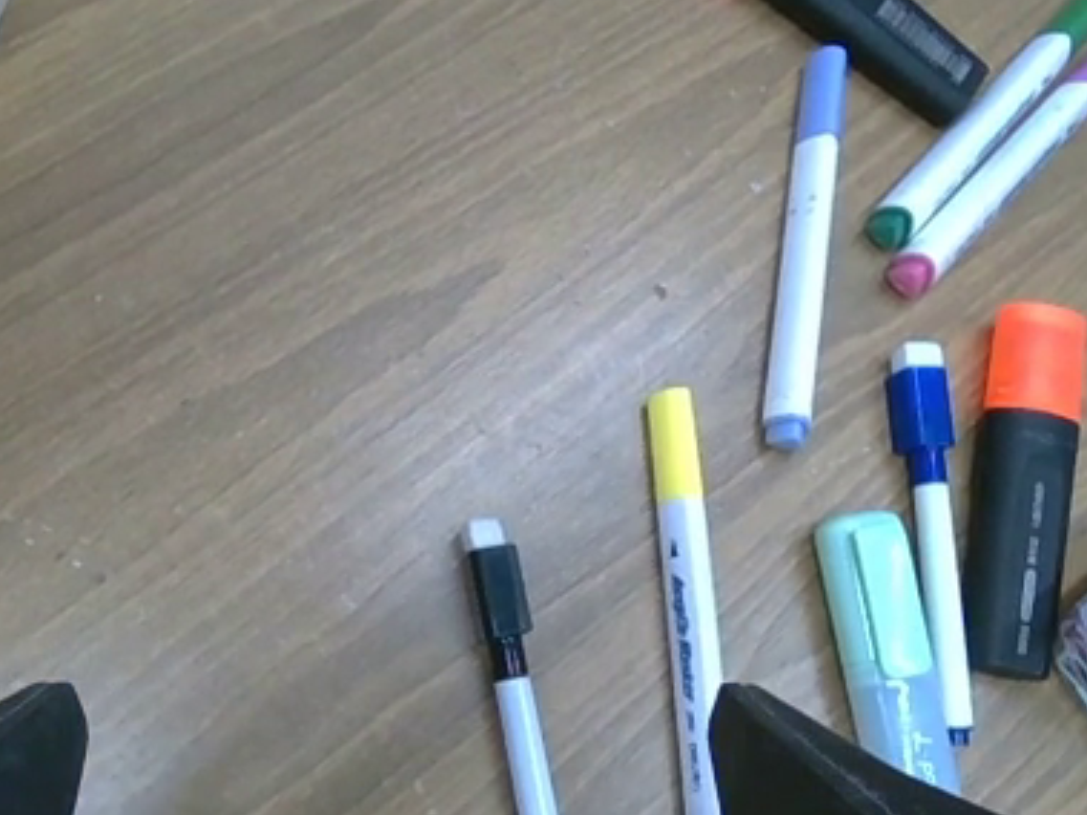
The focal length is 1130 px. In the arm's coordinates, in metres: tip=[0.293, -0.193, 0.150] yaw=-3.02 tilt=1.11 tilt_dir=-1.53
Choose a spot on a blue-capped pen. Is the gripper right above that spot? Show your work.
Blue-capped pen: pixel (922, 420)
Spot straight below the gripper: (328, 767)
Gap right in the picture: about 0.160 m
Gap up in the picture: about 0.094 m
Picture right, in the arm's axes = (cos(yaw), sin(yaw)) = (cos(-3.02), sin(-3.02)) = (-0.993, -0.121)
Picture up, in the arm's axes = (-sin(yaw), cos(yaw)) = (0.121, -0.993)
Move = gap right * picture right + gap up * picture up = 0.160 * (-0.993, -0.121) + 0.094 * (0.121, -0.993) = (-0.148, -0.113) m
New position = tip + move = (0.293, -0.193) + (-0.148, -0.113) = (0.145, -0.306) m
Length of the move = sqrt((-0.148)^2 + (-0.113)^2) = 0.186 m
Lined up (within 0.02 m)? 0.186 >= 0.02, so no
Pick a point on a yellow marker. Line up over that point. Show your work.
Yellow marker: pixel (684, 543)
Spot straight below the gripper: (328, 767)
Gap right in the picture: about 0.090 m
Gap up in the picture: about 0.058 m
Picture right, in the arm's axes = (cos(yaw), sin(yaw)) = (cos(-3.02), sin(-3.02)) = (-0.993, -0.121)
Picture up, in the arm's axes = (-sin(yaw), cos(yaw)) = (0.121, -0.993)
Move = gap right * picture right + gap up * picture up = 0.090 * (-0.993, -0.121) + 0.058 * (0.121, -0.993) = (-0.082, -0.068) m
New position = tip + move = (0.293, -0.193) + (-0.082, -0.068) = (0.211, -0.261) m
Length of the move = sqrt((-0.082)^2 + (-0.068)^2) = 0.107 m
Lined up already (within 0.02 m)? 0.107 >= 0.02, so no
